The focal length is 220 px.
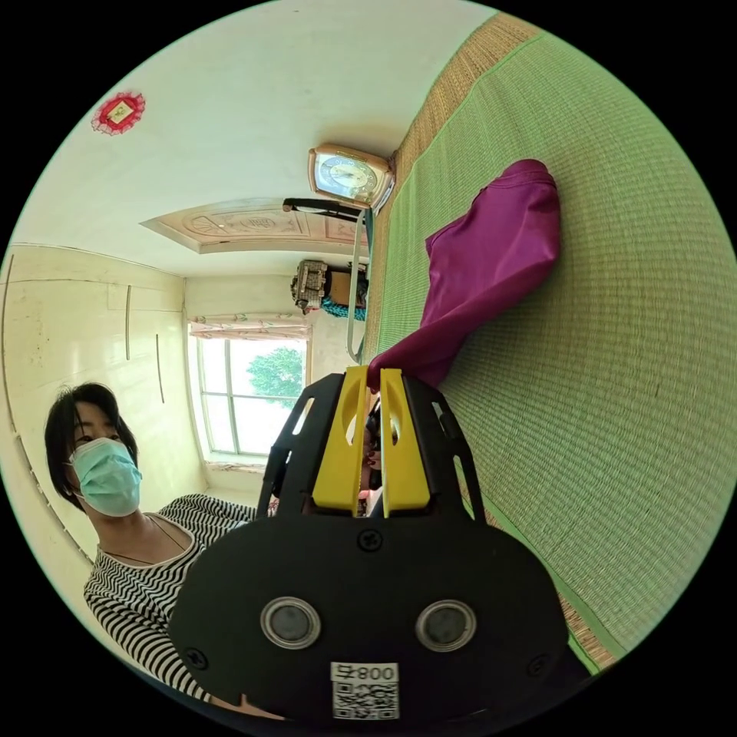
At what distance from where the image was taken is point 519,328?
0.683 ft

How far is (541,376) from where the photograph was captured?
0.588ft

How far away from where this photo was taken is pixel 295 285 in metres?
2.444

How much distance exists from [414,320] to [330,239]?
5.969 feet

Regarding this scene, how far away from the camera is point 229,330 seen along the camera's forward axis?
289.6 cm

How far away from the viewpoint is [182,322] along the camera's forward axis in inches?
103.05

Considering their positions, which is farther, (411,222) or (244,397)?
(244,397)

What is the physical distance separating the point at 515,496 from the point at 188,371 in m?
4.195

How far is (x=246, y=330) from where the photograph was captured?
9.647ft

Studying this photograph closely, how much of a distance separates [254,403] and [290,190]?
3.403m

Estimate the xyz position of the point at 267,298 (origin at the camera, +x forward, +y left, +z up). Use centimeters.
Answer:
(286.8, 154.7, 111.4)

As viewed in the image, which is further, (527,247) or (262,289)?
(262,289)

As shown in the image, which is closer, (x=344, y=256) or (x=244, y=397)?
(x=344, y=256)

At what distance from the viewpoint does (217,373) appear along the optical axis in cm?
319.4

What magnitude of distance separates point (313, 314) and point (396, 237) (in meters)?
2.608

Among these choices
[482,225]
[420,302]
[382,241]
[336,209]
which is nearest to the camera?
[482,225]

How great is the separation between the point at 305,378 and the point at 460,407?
10.758 feet

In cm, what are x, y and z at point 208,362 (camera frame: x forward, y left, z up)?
(310.8, 283.3, 18.8)

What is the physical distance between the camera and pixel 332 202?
1040 millimetres

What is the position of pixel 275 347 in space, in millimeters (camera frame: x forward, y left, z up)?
(3217, 1525, 416)

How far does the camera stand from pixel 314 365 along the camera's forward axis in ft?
10.832

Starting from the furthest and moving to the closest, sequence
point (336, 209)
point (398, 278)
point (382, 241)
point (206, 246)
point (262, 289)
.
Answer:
point (262, 289) > point (206, 246) > point (336, 209) > point (382, 241) > point (398, 278)

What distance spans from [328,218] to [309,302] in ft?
3.651
